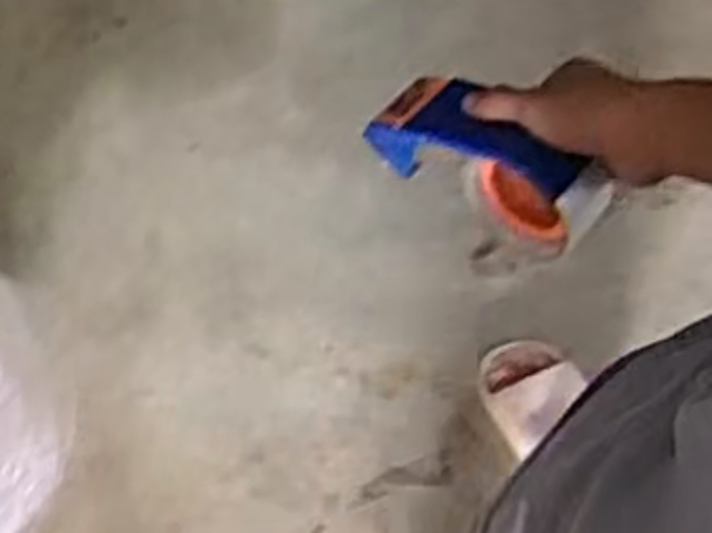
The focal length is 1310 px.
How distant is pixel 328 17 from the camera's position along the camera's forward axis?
1600mm

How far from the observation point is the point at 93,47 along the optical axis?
157.9cm

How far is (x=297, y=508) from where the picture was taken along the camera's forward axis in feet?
4.728

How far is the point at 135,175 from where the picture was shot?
5.058 ft

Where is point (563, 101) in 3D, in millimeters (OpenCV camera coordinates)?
(120, -95, 750)

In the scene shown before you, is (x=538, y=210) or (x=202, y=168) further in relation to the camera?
(x=202, y=168)

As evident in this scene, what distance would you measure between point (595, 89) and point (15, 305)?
603 millimetres

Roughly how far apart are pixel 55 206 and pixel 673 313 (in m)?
0.722

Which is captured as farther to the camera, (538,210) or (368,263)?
(368,263)

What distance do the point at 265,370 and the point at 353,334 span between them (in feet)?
0.359

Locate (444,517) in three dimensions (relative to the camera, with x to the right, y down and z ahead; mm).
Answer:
(97, 276, 1453)

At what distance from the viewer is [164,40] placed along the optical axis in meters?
1.589

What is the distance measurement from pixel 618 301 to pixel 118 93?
0.639m

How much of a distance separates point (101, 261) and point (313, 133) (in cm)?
29.1

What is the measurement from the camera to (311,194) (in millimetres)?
1547

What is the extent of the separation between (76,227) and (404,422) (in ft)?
1.430

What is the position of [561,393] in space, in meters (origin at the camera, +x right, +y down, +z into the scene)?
(0.227, 0.140, 1.448)

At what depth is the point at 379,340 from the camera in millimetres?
1520

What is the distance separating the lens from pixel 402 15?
1595 millimetres

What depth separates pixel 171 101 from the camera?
1568 millimetres
